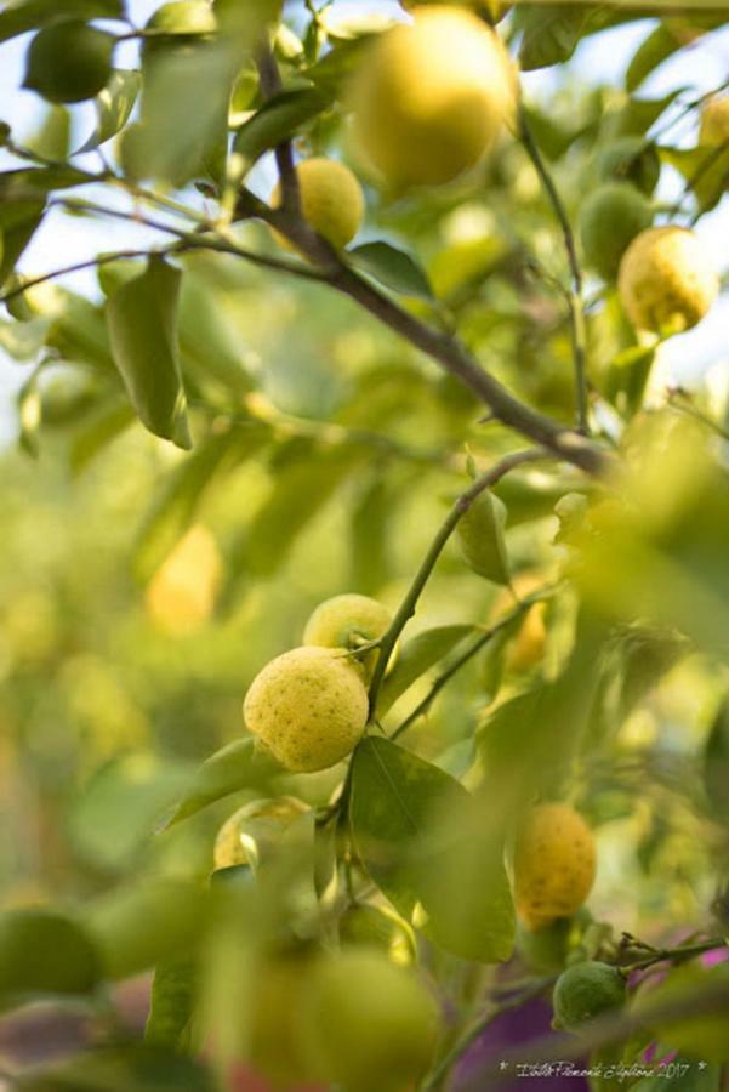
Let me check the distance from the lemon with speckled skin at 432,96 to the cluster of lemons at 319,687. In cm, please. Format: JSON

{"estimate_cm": 22.1}

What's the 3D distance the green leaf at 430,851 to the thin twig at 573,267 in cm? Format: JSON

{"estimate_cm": 29.2}

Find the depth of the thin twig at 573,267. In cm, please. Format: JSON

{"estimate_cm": 80.6}

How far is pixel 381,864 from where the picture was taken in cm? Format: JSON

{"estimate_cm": 68.8}

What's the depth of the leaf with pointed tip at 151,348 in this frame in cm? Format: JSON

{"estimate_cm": 73.8}

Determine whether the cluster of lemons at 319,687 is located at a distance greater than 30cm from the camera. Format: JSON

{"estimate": true}

